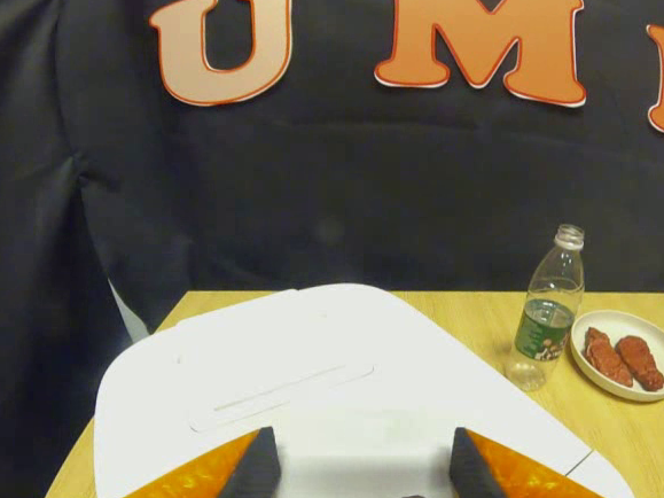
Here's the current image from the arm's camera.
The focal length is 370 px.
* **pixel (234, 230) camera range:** 73 centimeters.
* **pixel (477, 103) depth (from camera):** 52 centimeters.
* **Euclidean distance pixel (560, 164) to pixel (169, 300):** 91 centimeters.
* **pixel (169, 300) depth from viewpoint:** 84 centimeters.
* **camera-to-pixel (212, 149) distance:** 65 centimeters.
